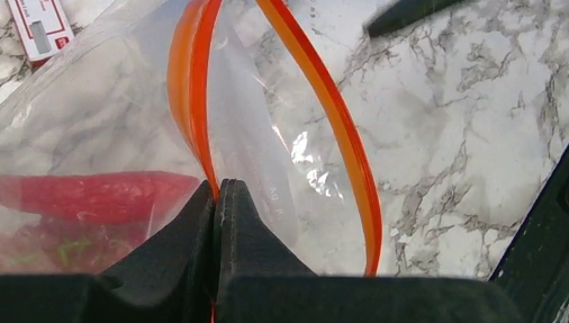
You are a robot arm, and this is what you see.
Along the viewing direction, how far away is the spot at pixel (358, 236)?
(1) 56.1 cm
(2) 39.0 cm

2

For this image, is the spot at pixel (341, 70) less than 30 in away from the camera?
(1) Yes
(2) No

1

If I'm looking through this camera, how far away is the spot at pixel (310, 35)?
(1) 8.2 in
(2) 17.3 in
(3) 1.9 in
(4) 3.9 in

2

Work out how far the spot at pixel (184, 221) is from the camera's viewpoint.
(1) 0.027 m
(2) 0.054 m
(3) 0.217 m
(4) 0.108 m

4

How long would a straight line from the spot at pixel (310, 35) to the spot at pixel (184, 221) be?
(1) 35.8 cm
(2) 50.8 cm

1

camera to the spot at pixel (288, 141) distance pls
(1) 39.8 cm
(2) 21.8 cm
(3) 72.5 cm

1

